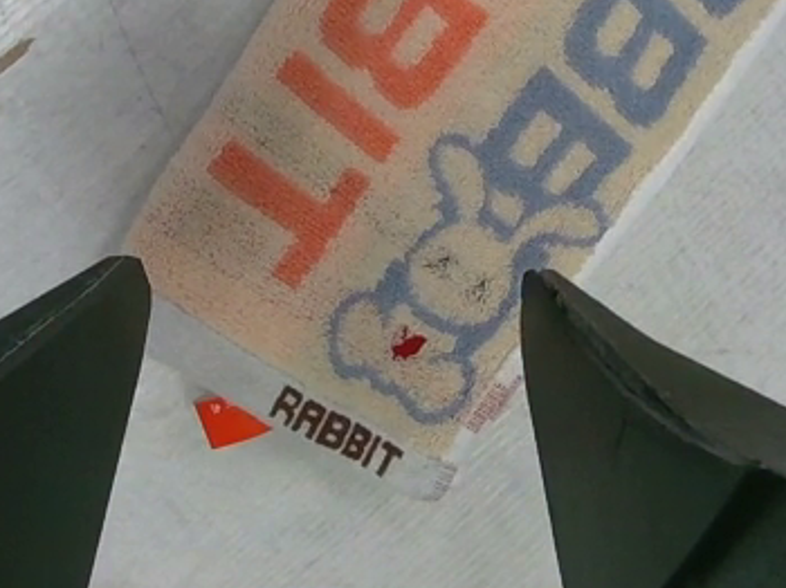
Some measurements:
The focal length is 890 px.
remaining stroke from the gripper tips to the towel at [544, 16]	4.5 in.
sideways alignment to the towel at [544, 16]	Right: 2.2 in.
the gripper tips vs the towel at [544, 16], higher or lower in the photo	Lower.
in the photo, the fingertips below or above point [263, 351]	Above.
